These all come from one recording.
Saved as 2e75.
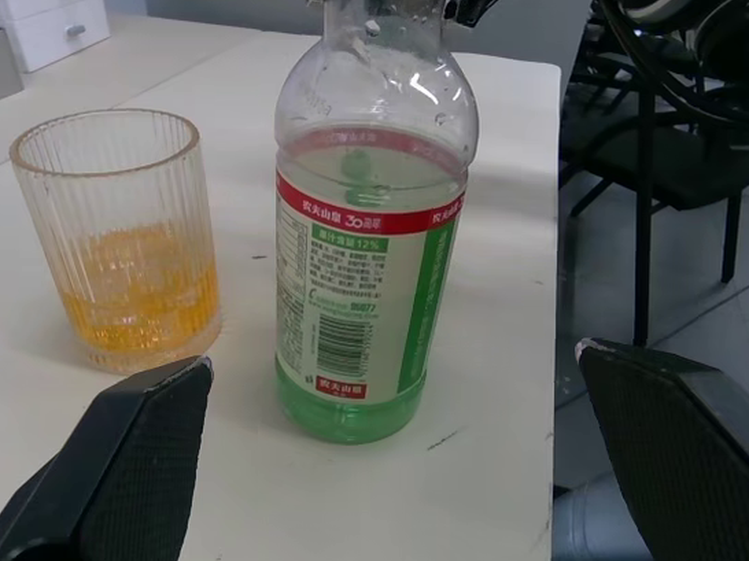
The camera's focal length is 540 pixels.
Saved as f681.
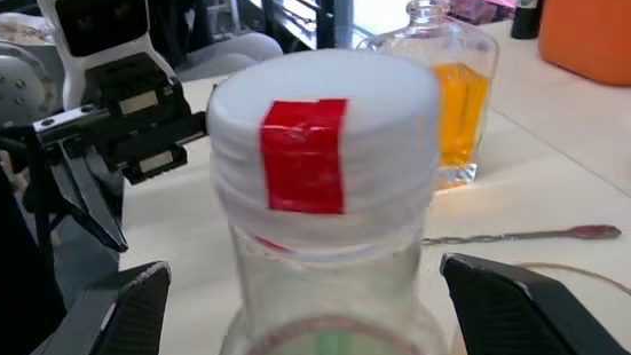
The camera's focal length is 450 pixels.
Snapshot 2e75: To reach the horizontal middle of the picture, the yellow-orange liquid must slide right.
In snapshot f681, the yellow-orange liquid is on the right.
